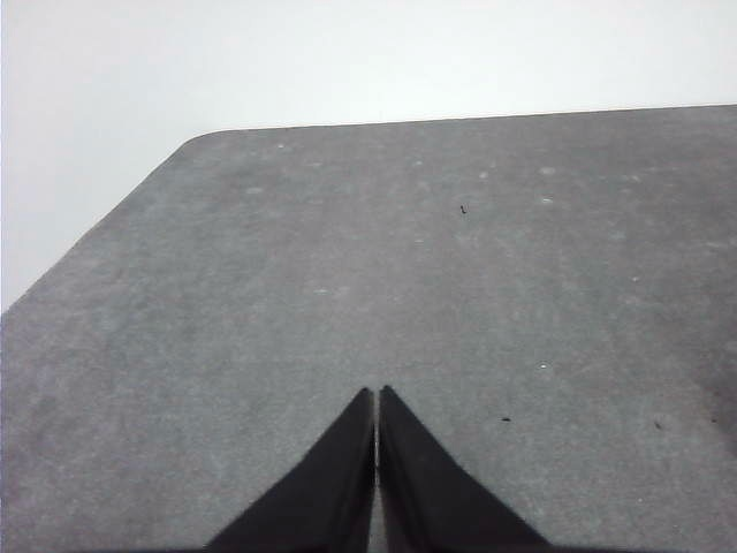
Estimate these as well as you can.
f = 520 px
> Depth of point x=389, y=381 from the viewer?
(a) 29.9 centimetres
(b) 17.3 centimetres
a
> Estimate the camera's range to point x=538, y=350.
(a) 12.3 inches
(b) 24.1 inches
a
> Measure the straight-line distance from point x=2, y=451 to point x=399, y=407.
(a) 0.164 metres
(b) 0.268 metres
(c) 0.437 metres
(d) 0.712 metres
b
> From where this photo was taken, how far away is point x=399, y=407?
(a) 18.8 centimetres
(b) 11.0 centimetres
b
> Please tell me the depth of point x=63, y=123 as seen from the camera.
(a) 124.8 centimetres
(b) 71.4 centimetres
b
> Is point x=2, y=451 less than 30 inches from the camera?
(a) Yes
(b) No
a
